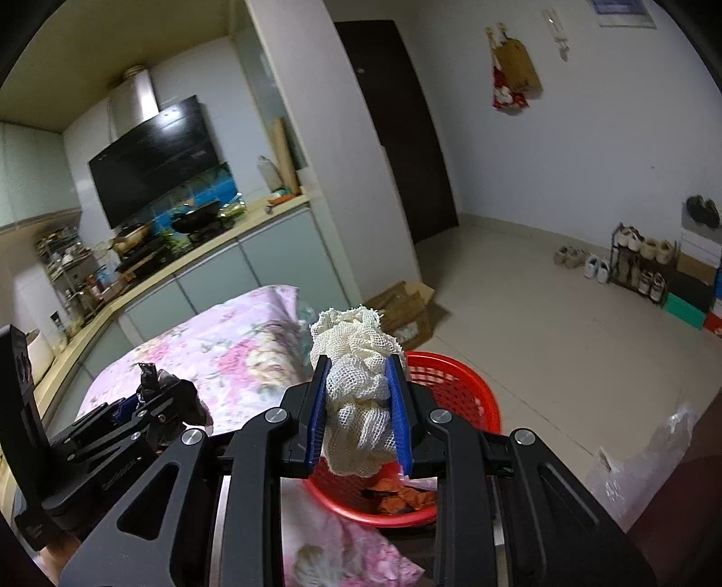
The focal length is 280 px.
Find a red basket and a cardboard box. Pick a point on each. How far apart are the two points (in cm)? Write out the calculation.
Red basket: pixel (457, 388), depth ≈ 28.9 cm
Cardboard box: pixel (402, 306), depth ≈ 119.4 cm
Offset in the image plane ≈ 9.6 cm
Depth offset = 119.4 - 28.9 = 90.5 cm
Total distance = √(offset in the image plane² + depth offset²) = √(9.6² + 90.5²) = 91.0 cm
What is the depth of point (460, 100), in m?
1.591
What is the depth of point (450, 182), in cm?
224.2
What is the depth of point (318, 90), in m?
0.857
